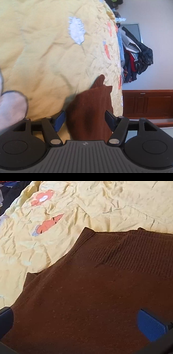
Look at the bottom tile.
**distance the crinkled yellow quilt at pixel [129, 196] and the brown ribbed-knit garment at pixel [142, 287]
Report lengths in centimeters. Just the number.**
23.5

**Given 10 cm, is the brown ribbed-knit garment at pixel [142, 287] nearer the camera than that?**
no

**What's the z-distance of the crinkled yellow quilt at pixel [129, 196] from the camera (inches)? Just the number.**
15.0

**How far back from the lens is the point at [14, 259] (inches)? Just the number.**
16.9

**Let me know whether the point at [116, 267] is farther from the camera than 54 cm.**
no

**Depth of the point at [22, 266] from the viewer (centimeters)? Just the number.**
39.4

